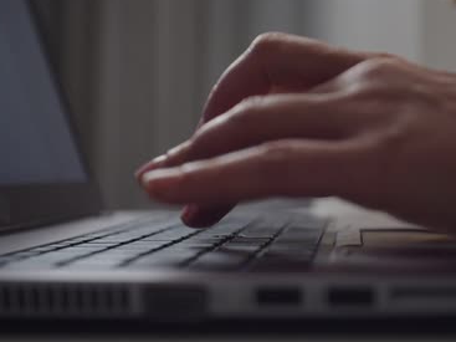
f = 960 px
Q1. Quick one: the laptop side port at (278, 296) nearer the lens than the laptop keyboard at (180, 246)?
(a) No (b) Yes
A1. b

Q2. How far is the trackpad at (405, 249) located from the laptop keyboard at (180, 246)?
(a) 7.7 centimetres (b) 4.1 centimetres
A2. a

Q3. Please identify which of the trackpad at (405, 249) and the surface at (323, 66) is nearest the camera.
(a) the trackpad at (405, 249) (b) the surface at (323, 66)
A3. a

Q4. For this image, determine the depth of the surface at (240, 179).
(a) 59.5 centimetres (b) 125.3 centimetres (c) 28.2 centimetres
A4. c

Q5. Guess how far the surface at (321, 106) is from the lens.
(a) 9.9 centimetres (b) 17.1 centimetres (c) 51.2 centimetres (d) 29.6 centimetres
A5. d

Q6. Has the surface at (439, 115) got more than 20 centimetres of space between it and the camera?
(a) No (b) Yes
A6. b

